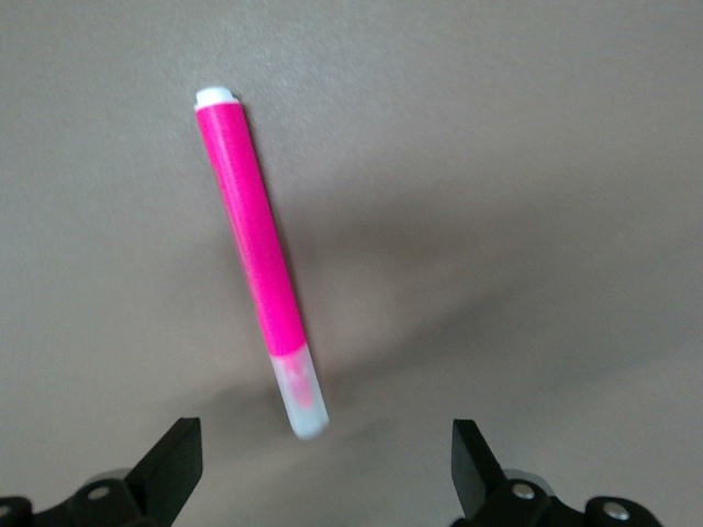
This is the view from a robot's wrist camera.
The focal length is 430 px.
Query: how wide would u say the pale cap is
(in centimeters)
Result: Around 1.5 cm
